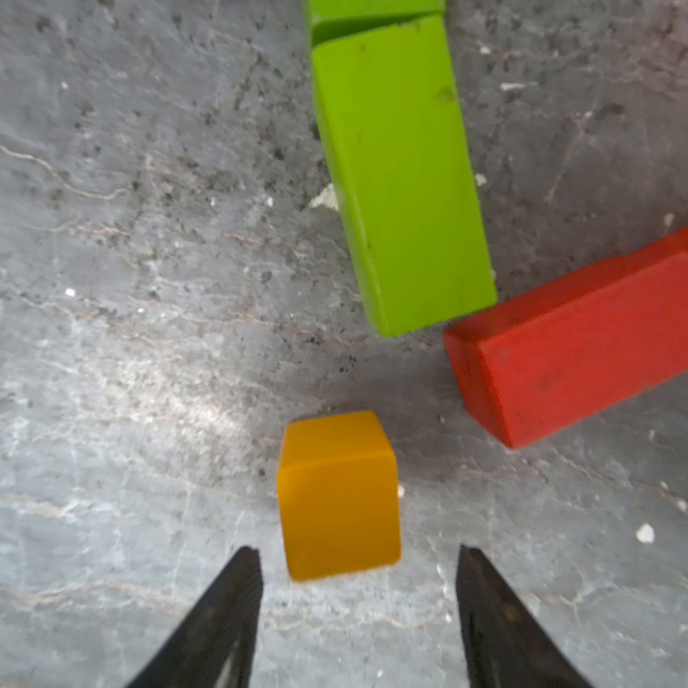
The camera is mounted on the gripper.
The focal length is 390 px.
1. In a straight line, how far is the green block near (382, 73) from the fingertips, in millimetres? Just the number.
106
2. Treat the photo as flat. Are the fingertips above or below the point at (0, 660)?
above
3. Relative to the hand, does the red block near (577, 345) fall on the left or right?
right
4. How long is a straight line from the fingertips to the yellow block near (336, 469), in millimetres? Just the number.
24
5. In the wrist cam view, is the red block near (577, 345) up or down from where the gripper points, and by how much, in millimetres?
up: 44
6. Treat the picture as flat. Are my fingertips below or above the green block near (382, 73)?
below
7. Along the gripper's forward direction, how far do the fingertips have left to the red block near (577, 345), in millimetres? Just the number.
25
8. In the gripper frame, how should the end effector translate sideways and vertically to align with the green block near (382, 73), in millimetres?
right: 2; up: 99
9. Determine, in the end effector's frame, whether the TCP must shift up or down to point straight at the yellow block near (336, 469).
up
